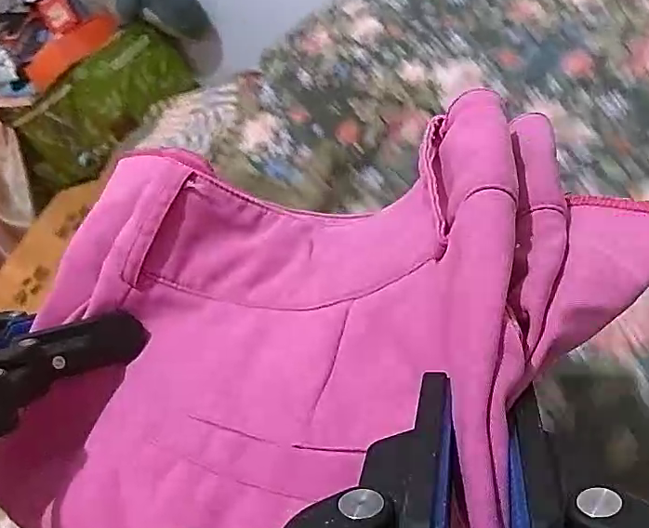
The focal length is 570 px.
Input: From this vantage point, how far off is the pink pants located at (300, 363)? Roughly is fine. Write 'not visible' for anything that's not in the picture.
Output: 17 cm.
